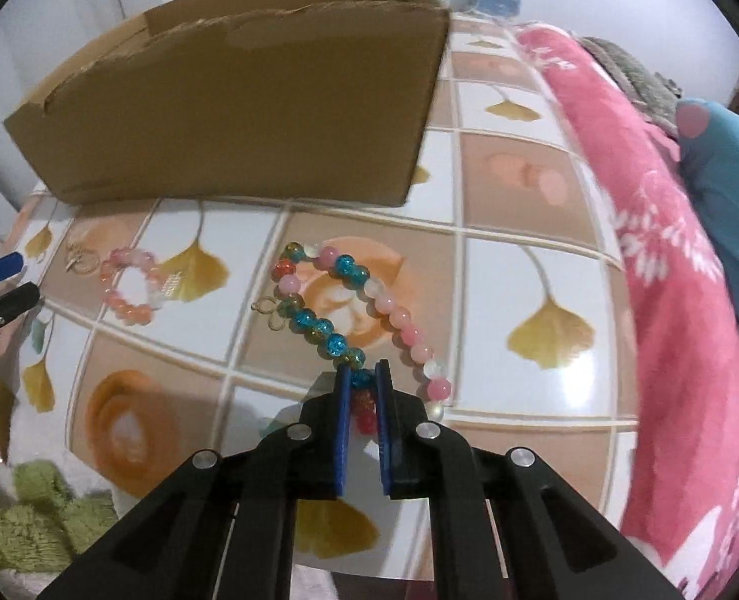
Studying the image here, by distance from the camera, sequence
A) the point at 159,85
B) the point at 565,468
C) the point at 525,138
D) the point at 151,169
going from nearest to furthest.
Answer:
the point at 159,85 < the point at 565,468 < the point at 151,169 < the point at 525,138

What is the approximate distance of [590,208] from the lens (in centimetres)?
16.5

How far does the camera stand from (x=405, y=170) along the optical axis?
143 millimetres

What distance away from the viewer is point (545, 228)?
15.9 centimetres

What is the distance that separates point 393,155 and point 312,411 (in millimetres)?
116

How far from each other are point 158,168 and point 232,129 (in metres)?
0.064

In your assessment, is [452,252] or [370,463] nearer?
[370,463]

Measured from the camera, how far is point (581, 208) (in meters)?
0.164

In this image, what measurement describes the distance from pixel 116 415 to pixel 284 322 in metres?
0.105

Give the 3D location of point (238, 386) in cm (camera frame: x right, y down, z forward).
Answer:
(-5.8, 3.8, 12.3)

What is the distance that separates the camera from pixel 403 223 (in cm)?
16.4

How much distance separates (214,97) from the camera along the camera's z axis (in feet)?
0.327

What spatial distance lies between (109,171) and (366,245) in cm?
17.8

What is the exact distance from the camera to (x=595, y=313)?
13.6 centimetres

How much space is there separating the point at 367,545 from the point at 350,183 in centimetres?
17.4

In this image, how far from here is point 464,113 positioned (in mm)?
211

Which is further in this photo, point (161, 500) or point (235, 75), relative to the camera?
point (235, 75)

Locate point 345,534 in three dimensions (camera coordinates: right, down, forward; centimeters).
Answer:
(-0.9, 9.7, 10.0)

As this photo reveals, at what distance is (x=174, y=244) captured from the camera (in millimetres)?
151

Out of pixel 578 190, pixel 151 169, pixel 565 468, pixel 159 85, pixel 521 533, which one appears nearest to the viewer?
pixel 521 533

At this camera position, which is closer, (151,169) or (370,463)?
(370,463)

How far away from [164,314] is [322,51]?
142 mm

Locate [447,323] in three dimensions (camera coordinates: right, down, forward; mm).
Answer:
(37, 11, 141)
